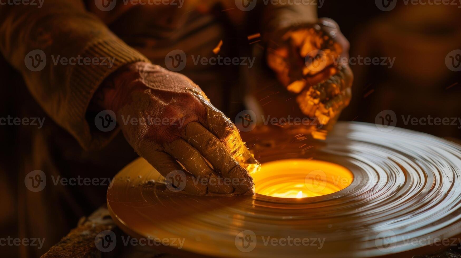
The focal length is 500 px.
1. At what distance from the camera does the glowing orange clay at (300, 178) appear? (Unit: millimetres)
530 millimetres
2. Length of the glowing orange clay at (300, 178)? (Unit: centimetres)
10.5 centimetres
